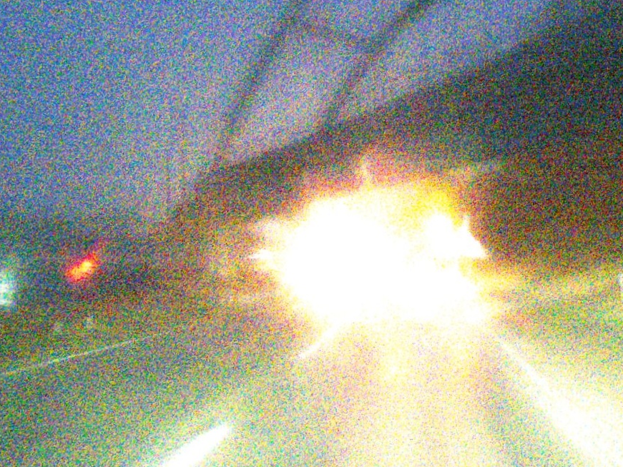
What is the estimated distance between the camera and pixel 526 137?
46.3 m

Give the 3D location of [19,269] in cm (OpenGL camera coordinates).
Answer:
(-426, -51, -1760)

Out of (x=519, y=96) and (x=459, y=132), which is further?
(x=459, y=132)

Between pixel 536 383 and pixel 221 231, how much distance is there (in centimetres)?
5864

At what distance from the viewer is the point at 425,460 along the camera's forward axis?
29.5ft

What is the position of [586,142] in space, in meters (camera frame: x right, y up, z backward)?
(12.04, 3.82, -49.82)

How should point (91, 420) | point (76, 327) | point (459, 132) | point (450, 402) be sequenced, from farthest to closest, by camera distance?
point (459, 132) → point (76, 327) → point (450, 402) → point (91, 420)

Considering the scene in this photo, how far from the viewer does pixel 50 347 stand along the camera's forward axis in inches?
767

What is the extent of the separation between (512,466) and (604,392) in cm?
435

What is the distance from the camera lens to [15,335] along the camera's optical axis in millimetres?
19030

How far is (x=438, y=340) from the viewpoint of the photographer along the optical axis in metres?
25.2

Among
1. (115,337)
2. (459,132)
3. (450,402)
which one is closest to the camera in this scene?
(450,402)

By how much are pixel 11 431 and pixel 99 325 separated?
13838 millimetres

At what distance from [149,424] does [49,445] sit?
1.38 meters

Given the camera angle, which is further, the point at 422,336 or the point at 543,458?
the point at 422,336

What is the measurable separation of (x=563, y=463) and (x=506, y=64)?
2748 cm

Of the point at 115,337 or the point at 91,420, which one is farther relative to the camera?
the point at 115,337

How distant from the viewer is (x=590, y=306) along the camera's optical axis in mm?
31160

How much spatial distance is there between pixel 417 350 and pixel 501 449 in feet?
53.0

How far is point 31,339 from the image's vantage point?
19115 mm

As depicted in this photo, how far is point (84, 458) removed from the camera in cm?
936

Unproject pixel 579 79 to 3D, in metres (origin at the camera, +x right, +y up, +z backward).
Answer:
(7.87, 4.34, -33.54)

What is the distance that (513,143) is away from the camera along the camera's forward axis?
49.5 metres
